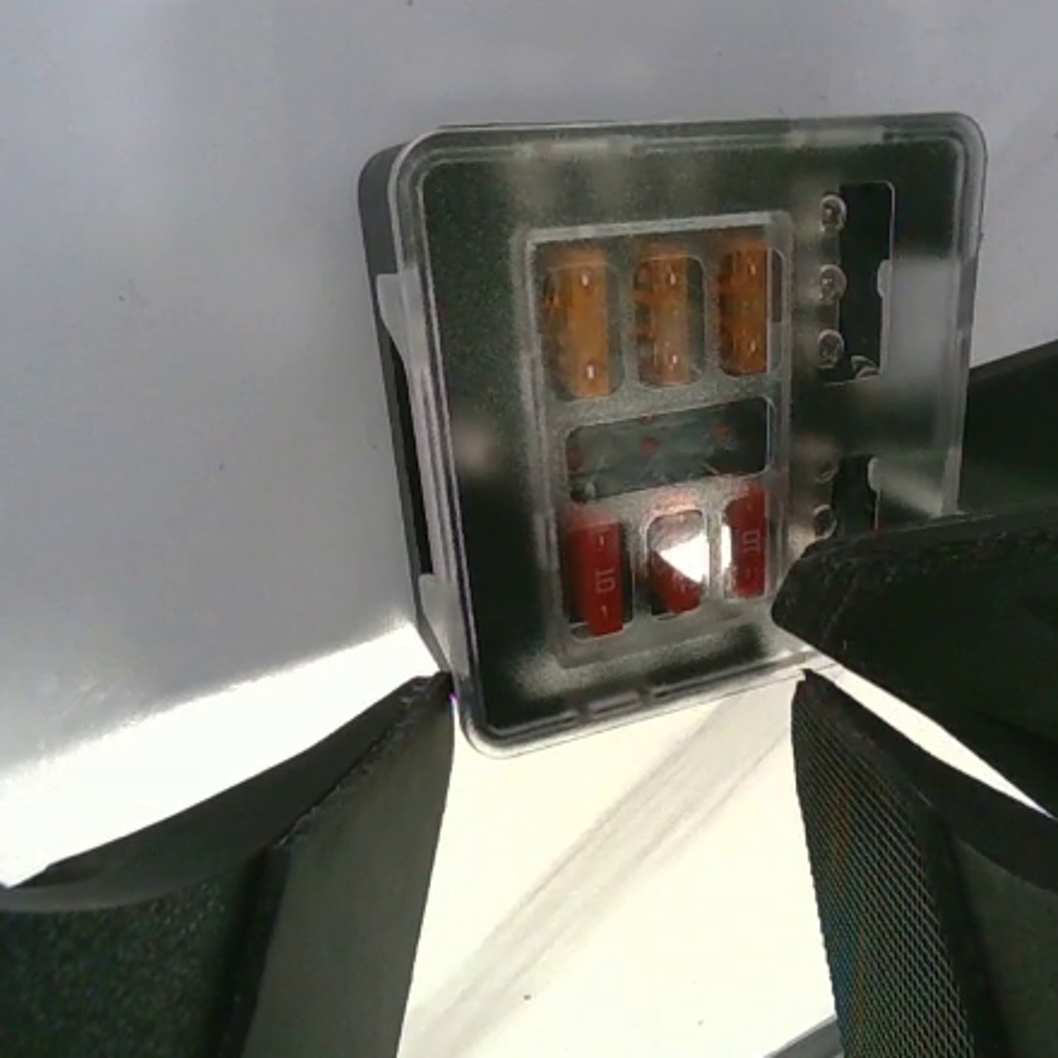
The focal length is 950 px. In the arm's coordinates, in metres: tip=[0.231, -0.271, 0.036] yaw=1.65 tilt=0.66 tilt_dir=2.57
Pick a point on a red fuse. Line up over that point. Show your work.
Red fuse: pixel (749, 513)
Where the gripper would land: (599, 679)
Error right in the image ~ 0.021 m
Error up in the image ~ 0.026 m
Image right, in the arm's axes = (cos(yaw), sin(yaw)) = (cos(1.65), sin(1.65)) = (-0.079, 0.997)
Image up, in the arm's axes = (-sin(yaw), cos(yaw)) = (-0.997, -0.079)
Move = error right * image right + error up * image up = 0.021 * (-0.079, 0.997) + 0.026 * (-0.997, -0.079) = (-0.028, 0.019) m
Goal = tip + move = (0.231, -0.271) + (-0.028, 0.019) = (0.203, -0.252) m
Length of the move = sqrt((-0.028)**2 + 0.019**2) = 0.034 m
Lined up to begin with (within 0.02 m)? 0.034 >= 0.02, so no
